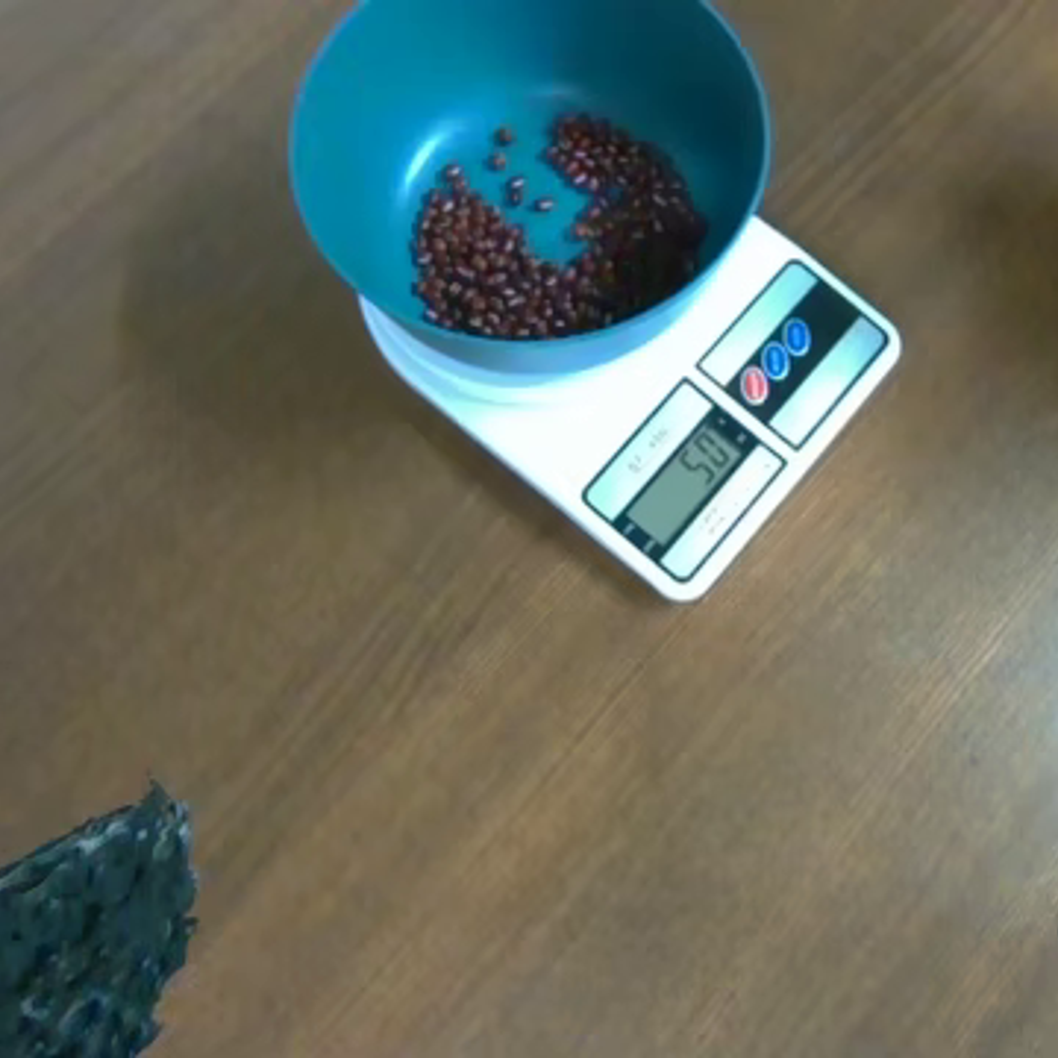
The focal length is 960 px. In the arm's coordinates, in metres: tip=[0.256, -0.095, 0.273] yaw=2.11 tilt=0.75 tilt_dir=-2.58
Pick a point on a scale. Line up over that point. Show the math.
Scale: pixel (662, 442)
Spot straight below the gripper: (664, 831)
Gap right in the picture ≈ -0.001 m
Gap up in the picture ≈ 0.152 m
Picture right, in the arm's axes = (cos(yaw), sin(yaw)) = (cos(2.11), sin(2.11)) = (-0.513, 0.858)
Picture up, in the arm's axes = (-sin(yaw), cos(yaw)) = (-0.858, -0.513)
Move = gap right × picture right + gap up × picture up = -0.001 × (-0.513, 0.858) + 0.152 × (-0.858, -0.513) = (-0.130, -0.079) m
New position = tip + move = (0.256, -0.095) + (-0.130, -0.079) = (0.126, -0.174) m
Distance to move = √((-0.130)² + (-0.079)²) = 0.152 m
Lined up already (within 0.02 m)? 0.152 ≥ 0.02, so no
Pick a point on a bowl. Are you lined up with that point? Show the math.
Bowl: pixel (442, 72)
Spot straight below the gripper: (664, 831)
Gap right in the picture ≈ -0.090 m
Gap up in the picture ≈ 0.295 m
Picture right, in the arm's axes = (cos(yaw), sin(yaw)) = (cos(2.11), sin(2.11)) = (-0.513, 0.858)
Picture up, in the arm's axes = (-sin(yaw), cos(yaw)) = (-0.858, -0.513)
Move = gap right × picture right + gap up × picture up = -0.090 × (-0.513, 0.858) + 0.295 × (-0.858, -0.513) = (-0.207, -0.229) m
New position = tip + move = (0.256, -0.095) + (-0.207, -0.229) = (0.049, -0.324) m
Distance to move = √((-0.207)² + (-0.229)²) = 0.309 m
Lined up (within 0.02 m)? 0.309 ≥ 0.02, so no
